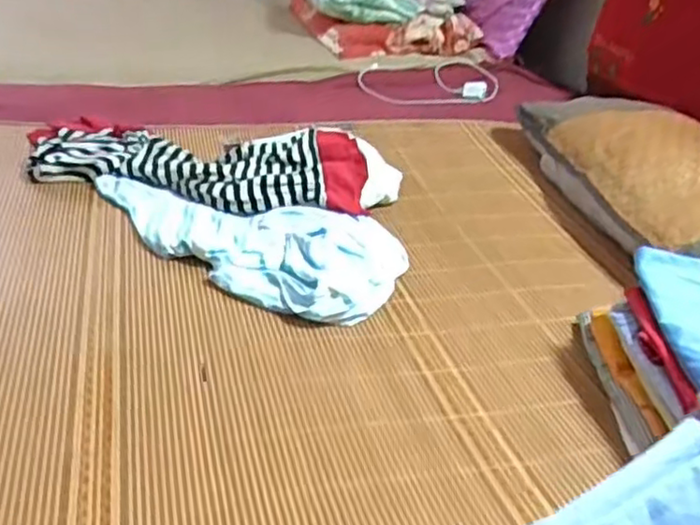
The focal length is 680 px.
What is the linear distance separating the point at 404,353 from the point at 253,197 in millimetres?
343

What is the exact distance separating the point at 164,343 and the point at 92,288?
135 mm

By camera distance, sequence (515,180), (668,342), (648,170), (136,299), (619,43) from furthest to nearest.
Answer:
(619,43) > (515,180) > (648,170) > (136,299) > (668,342)

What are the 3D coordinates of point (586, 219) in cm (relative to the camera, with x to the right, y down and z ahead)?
(37.0, -6.8, 110.0)

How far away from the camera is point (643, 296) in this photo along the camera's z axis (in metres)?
0.727

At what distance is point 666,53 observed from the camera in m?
1.368

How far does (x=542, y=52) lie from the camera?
1812 millimetres

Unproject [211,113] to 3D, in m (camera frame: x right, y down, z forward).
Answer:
(-0.261, -0.279, 1.255)

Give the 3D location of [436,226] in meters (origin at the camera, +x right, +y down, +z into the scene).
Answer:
(0.131, -0.056, 1.048)

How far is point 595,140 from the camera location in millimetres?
1164

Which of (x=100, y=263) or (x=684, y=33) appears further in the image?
(x=684, y=33)

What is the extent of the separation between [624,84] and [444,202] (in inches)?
25.09

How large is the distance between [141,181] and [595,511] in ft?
2.592

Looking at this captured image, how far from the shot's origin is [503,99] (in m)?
1.535

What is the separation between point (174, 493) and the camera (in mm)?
547

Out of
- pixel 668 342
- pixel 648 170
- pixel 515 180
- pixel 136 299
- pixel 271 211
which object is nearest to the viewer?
pixel 668 342

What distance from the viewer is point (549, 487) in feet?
2.012

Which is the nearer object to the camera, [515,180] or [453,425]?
[453,425]

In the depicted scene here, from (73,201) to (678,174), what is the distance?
880mm

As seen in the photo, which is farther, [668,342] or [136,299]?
[136,299]

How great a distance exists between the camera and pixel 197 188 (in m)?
0.968

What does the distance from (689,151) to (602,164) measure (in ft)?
0.545

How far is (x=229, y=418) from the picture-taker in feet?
2.066
